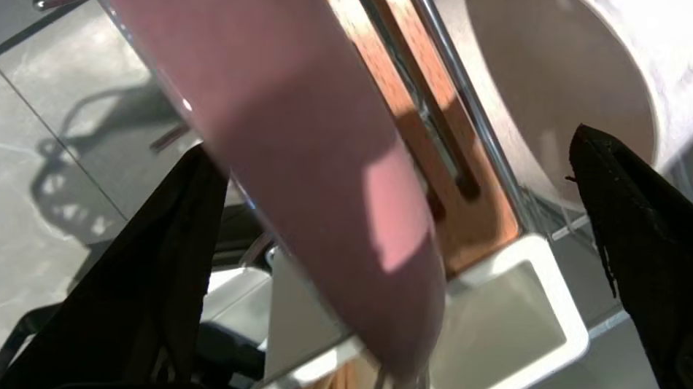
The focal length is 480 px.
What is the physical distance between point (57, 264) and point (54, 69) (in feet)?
1.026

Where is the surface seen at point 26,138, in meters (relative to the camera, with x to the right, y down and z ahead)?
(-0.476, -0.085, 0.720)

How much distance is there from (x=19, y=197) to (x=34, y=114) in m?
0.138

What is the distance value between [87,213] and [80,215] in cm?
1.1

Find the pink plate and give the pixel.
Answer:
(279, 87)

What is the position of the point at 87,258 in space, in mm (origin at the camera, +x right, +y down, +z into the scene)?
(-421, 103, 792)

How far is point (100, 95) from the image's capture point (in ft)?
2.299

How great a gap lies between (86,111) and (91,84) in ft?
0.139

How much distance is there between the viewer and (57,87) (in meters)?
0.697

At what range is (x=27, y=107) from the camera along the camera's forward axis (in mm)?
705

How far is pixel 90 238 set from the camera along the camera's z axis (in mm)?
773

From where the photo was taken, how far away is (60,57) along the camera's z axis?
68.3 centimetres

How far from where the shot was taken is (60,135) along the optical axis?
719mm

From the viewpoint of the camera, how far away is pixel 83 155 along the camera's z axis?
2.394ft

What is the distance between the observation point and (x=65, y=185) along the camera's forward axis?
2.440 ft

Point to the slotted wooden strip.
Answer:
[375, 7]
